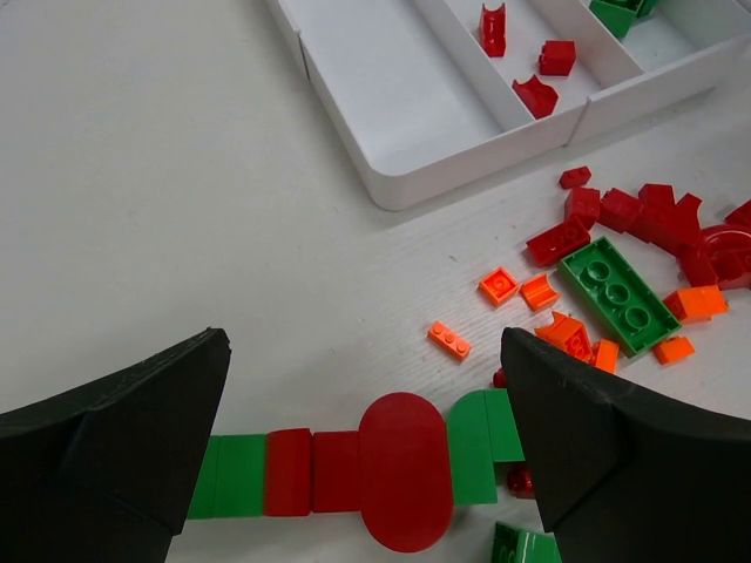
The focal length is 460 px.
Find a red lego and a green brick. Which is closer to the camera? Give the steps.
Red lego: pixel (556, 59), depth ≈ 31.0 cm
Green brick: pixel (640, 321), depth ≈ 24.7 cm
Compare the depths: 24.7 < 31.0
Answer: green brick
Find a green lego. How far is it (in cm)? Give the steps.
Pixel: (501, 425)
Edges: (494, 389), (509, 461)
Apparent size = sqrt((509 - 494)^2 + (461 - 389)^2) = 74 px
Physical size ≈ 3.1 cm
Depth = focal length * physical size / apparent size = 460 * 3.1 / 74 = 19.3 cm
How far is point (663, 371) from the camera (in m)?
0.24
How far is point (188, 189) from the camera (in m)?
0.30
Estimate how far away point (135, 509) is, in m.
0.10
